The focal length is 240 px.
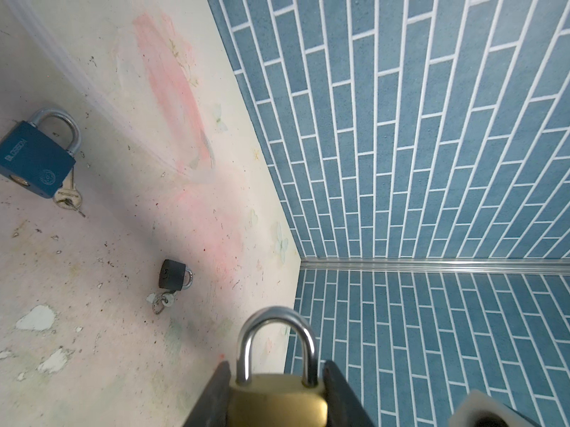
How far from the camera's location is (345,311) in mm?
783

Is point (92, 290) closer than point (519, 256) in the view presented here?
Yes

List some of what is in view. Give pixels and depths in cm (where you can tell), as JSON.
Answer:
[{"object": "steel shackle", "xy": [277, 333]}, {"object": "brass padlock", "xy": [277, 401], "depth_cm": 7.5}, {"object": "blue padlock", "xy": [29, 160], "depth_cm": 16.0}, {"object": "black padlock", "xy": [171, 273], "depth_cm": 27.3}]

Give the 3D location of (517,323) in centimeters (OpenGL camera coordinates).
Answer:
(62.9, -27.9, -65.6)

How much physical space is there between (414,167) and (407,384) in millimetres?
526

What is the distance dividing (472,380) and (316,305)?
1.448 feet

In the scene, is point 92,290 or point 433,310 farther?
point 433,310

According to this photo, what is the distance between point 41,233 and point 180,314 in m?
0.174

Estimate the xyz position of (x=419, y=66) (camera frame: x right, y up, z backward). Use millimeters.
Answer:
(233, 237, -449)

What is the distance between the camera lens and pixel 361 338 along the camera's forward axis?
28.27 inches

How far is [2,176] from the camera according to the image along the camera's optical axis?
0.511ft

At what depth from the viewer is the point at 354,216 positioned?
2.406 feet

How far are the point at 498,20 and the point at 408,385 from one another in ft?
2.389

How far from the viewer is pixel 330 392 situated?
7.4 cm

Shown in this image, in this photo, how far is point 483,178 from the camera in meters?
0.573

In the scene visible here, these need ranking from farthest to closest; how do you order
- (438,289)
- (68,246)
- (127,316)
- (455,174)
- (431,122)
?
1. (438,289)
2. (455,174)
3. (431,122)
4. (127,316)
5. (68,246)

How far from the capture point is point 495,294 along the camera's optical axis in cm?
71.6

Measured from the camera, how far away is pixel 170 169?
0.300 metres
